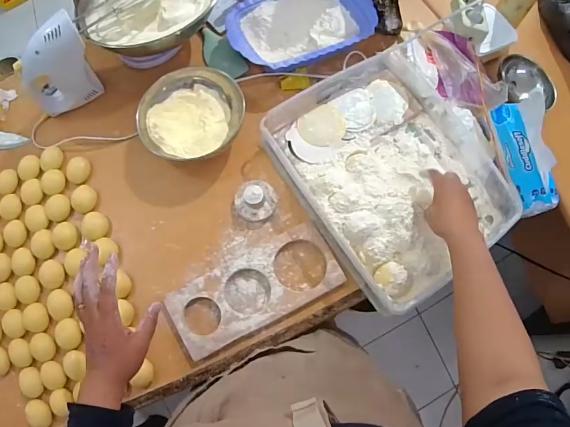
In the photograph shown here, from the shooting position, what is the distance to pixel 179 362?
0.57 meters

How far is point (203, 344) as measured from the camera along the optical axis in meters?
0.57

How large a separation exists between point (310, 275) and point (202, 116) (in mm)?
311

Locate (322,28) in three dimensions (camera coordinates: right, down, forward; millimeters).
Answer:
(67, -335, 691)

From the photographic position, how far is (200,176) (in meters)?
0.66

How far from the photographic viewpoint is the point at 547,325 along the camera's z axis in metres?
1.16

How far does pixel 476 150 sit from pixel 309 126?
0.964 ft

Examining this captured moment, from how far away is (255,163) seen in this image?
667 mm

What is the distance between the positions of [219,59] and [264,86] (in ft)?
0.33

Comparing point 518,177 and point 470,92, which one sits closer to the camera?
point 518,177

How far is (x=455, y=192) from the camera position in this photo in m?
0.53

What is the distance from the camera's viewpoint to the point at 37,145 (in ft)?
2.17

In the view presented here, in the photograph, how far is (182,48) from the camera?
2.387ft

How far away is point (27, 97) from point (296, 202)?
0.59 meters

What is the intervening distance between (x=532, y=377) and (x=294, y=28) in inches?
26.67

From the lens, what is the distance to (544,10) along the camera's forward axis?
759 mm

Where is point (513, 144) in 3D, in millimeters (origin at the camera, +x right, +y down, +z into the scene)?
(381, -119, 607)

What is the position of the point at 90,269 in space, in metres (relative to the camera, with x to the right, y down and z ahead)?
(-0.214, 0.060, 0.414)

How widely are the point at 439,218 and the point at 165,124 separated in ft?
1.47
